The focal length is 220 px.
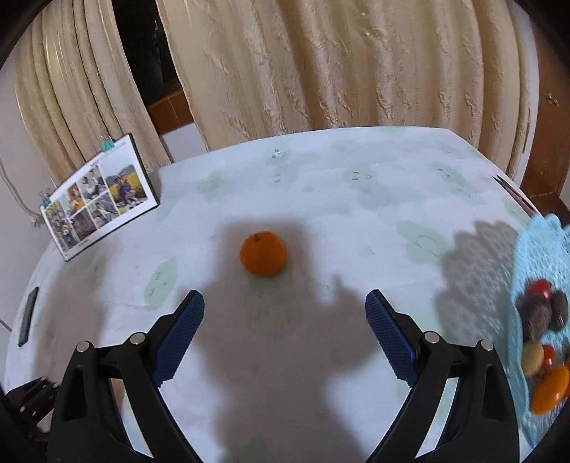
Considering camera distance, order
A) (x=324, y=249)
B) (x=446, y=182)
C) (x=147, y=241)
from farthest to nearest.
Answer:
(x=147, y=241) > (x=446, y=182) > (x=324, y=249)

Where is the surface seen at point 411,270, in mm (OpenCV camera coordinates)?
(106, 31, 156)

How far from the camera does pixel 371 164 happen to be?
277mm

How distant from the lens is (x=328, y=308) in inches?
6.04

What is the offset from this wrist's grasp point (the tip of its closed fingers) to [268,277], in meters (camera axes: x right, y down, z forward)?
(-0.013, 0.001, 0.057)

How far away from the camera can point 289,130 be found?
23.78 inches

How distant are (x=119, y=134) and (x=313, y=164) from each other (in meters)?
0.60

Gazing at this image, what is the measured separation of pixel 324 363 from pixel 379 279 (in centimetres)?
7.8

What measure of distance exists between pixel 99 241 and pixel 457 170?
24.56 inches

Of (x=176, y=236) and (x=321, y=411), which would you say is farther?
(x=176, y=236)

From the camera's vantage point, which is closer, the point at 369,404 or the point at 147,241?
the point at 369,404

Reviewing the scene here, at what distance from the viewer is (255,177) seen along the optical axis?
31.2 cm

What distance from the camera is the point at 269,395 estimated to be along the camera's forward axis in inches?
4.52

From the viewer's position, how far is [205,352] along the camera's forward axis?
0.476ft

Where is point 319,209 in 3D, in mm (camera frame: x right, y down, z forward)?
(39, -26, 233)

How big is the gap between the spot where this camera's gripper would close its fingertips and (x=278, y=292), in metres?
0.05

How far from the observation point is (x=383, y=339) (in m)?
0.08

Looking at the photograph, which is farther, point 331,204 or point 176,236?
point 176,236

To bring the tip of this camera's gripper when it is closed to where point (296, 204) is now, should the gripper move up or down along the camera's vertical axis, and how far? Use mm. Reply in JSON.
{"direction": "up", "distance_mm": 68}

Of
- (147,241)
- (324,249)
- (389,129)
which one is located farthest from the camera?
(389,129)

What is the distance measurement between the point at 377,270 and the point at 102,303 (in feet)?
1.04

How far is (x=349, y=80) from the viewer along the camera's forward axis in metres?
0.48

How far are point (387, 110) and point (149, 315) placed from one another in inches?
24.74

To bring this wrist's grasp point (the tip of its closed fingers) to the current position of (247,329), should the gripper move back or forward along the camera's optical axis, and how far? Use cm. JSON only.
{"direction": "forward", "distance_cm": 2.5}

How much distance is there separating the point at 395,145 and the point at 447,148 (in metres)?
0.10

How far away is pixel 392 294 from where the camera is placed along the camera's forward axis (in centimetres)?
14.8

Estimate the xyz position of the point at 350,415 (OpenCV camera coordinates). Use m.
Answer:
(0.041, 0.112, 0.094)
